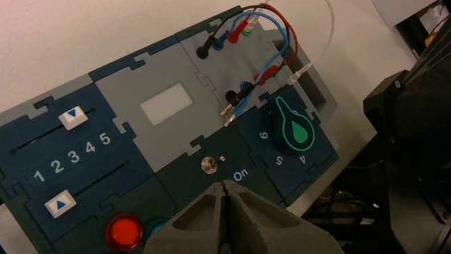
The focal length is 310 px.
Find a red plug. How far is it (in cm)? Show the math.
Pixel: (234, 36)
Edges: (230, 42), (247, 19)
Span in the image = √((247 - 230)² + (42 - 19)²) = 29 px
Physical span ≈ 3.0 cm
Depth = focal length × physical span / span in the image = 310 × 3.0 / 29 = 32.1 cm
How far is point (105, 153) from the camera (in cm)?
26.3
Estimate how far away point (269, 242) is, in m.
0.080
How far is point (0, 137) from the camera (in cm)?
23.6
